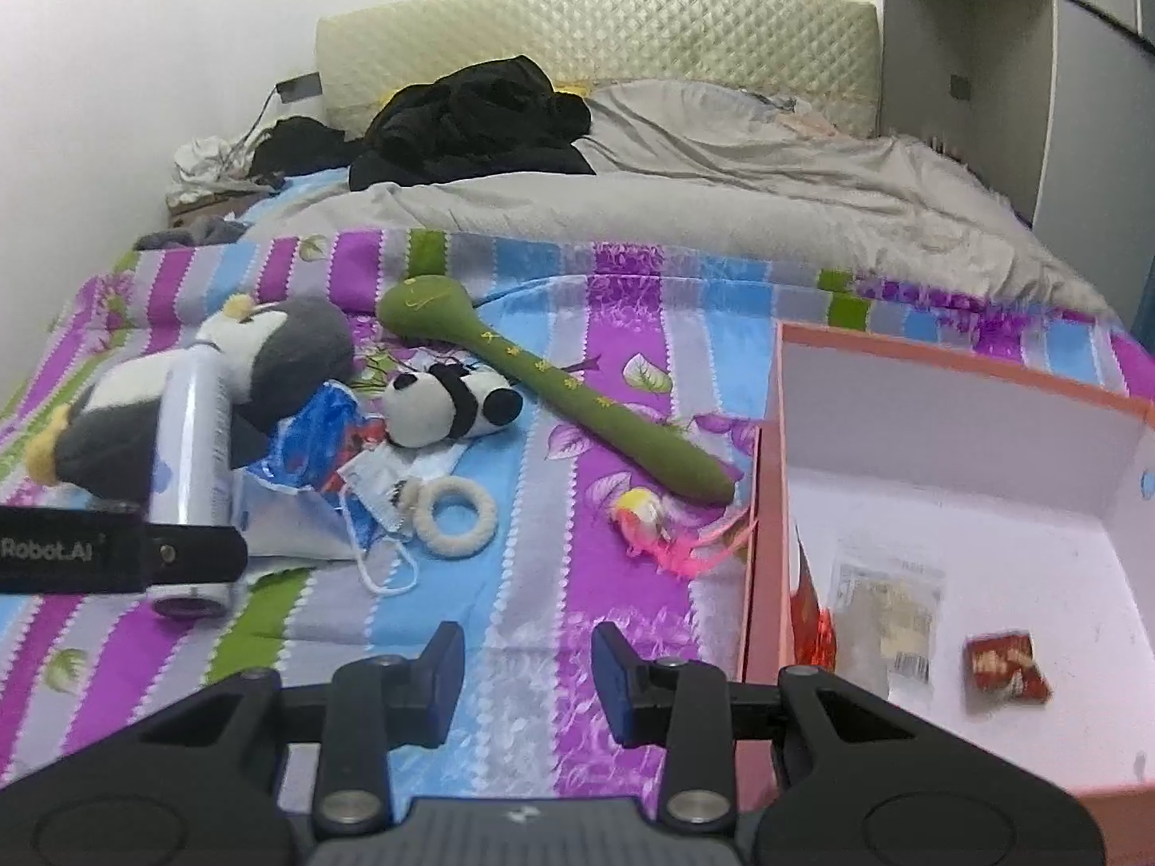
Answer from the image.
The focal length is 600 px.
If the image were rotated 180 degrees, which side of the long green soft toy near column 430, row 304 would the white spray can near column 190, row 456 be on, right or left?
right

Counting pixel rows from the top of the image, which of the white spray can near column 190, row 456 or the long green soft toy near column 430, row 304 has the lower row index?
the long green soft toy

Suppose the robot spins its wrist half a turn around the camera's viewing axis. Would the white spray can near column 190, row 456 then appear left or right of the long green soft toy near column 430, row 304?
right

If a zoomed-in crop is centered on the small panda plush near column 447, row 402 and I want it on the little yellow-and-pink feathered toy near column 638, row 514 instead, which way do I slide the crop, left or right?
right

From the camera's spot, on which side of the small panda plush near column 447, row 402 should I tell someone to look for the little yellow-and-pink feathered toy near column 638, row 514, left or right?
right

